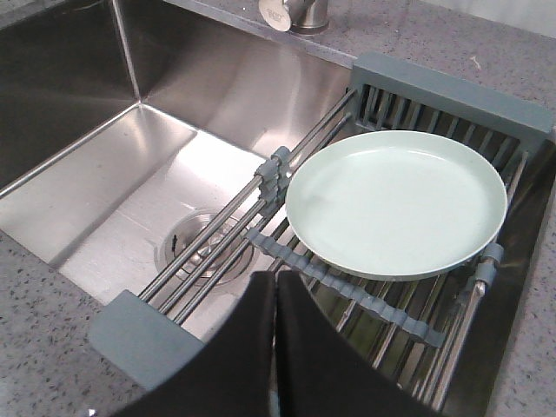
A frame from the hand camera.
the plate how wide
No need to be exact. 18 cm.
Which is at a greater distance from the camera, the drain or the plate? The drain.
